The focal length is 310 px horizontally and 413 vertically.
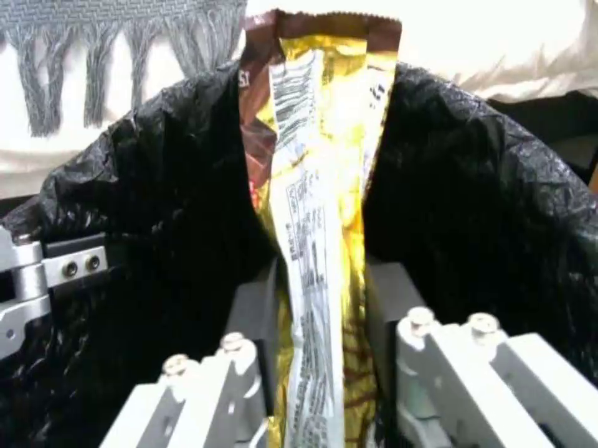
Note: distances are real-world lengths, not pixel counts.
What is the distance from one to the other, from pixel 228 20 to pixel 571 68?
0.779 meters

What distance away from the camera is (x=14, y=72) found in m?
0.355

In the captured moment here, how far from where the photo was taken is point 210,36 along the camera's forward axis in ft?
1.362

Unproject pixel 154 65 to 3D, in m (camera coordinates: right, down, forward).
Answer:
(-0.190, -0.157, 0.403)

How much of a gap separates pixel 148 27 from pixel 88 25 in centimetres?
6.7

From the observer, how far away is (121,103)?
40.1 centimetres

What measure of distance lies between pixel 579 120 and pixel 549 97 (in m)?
0.207

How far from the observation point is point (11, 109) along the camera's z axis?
36.3 centimetres

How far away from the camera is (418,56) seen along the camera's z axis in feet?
1.749

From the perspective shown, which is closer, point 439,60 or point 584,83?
point 439,60

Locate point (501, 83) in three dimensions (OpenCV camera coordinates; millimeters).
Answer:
(433, -222, 642)

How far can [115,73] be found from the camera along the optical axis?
0.390 m

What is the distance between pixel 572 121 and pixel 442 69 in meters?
0.570

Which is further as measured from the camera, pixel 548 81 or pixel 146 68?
pixel 548 81

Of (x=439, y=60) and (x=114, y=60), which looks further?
(x=439, y=60)

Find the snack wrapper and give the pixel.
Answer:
[317, 205]

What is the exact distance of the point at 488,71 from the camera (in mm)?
612

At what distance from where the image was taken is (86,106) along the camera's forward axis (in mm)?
389
